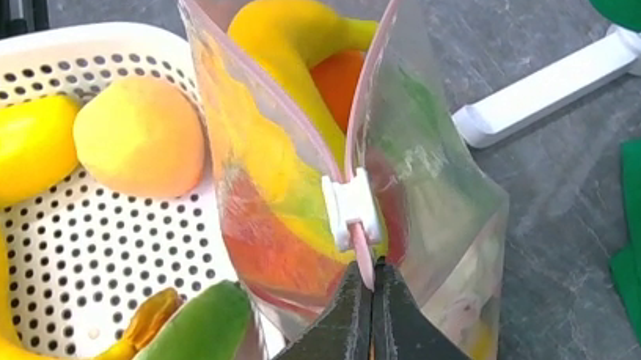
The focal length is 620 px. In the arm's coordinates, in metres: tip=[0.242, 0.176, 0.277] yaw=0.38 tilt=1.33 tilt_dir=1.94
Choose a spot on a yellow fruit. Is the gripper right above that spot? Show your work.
Yellow fruit: at (139, 134)
Spot straight below the gripper: (374, 283)
Error right in the picture ≈ -0.140 m
Error up in the picture ≈ 0.161 m
Picture right, in the arm's axes = (cos(yaw), sin(yaw)) = (cos(0.38), sin(0.38)) = (0.929, 0.371)
Picture up, in the arm's axes = (-sin(yaw), cos(yaw)) = (-0.371, 0.929)
Move = error right × picture right + error up × picture up = -0.140 × (0.929, 0.371) + 0.161 × (-0.371, 0.929) = (-0.190, 0.098) m
Goal = tip + move = (0.242, 0.176) + (-0.190, 0.098) = (0.052, 0.274) m
Length of the move = √((-0.190)² + 0.098²) = 0.214 m
Lined up (within 0.02 m)? 0.214 ≥ 0.02, so no
